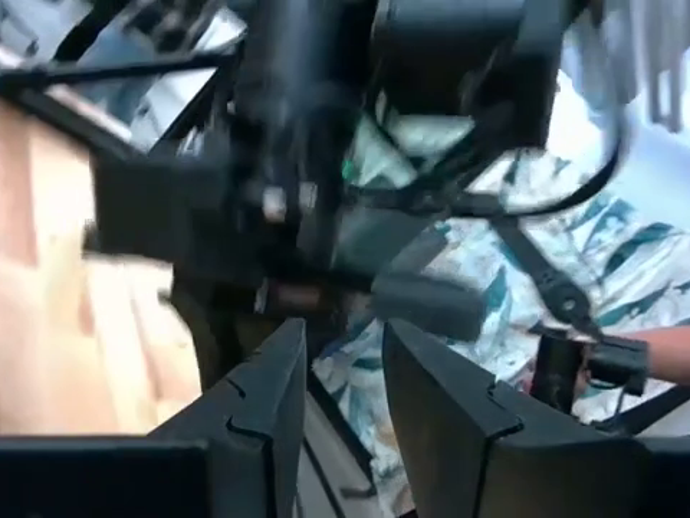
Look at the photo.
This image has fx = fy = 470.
- Tell me the distance from the camera to pixel (x=217, y=251). Roughly is fine. Tell me briefly.
- The depth is 7 inches.
- Give the depth of pixel (x=649, y=166) relative to the camera. Roughly is fine. Tell me briefly.
- That's 118 inches.
- Is it pixel (x=614, y=264) or pixel (x=0, y=407) that's closer to the camera? Tell me briefly.
- Closer: pixel (x=0, y=407)
- Which one's further back, pixel (x=141, y=279) or pixel (x=193, y=59)? Tell me briefly.
- Pixel (x=193, y=59) sits farther back.
- Distance from camera to pixel (x=661, y=186): does it exceed 230 inches? Return a boolean.
- False
- how far pixel (x=614, y=264) from pixel (x=217, y=251)
Roughly is fine. Tell me briefly.
- I'd say 82 inches.
- What's the 3D distance pixel (x=649, y=166) to pixel (x=661, y=186)? Roughly is fine. Tell me briefly.
- The distance is about 6 inches.
